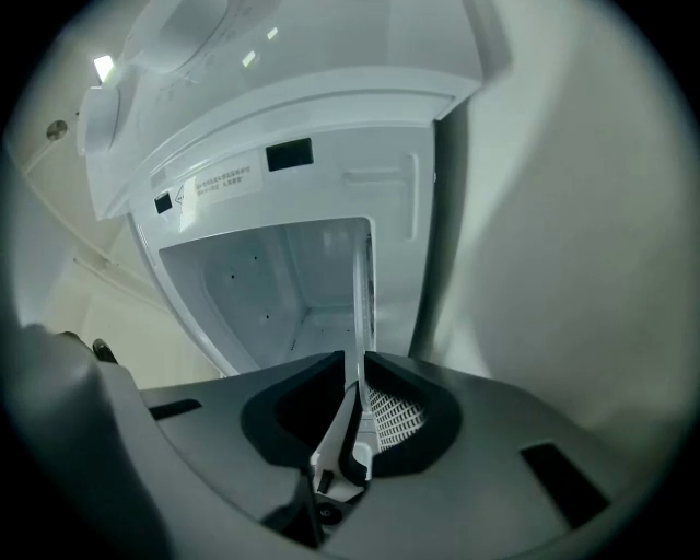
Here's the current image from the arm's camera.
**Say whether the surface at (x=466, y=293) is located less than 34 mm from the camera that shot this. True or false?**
False

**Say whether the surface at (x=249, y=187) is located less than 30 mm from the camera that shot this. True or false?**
False

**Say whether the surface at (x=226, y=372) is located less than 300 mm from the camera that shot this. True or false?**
True

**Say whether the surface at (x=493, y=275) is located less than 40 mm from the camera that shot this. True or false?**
False

